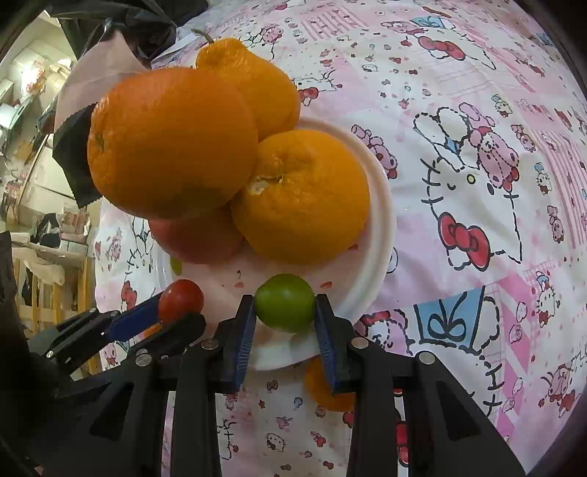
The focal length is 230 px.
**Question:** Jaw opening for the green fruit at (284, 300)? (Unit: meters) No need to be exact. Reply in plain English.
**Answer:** 0.03 m, roughly.

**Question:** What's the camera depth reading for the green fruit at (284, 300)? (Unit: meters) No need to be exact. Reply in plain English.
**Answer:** Somewhere near 0.11 m.

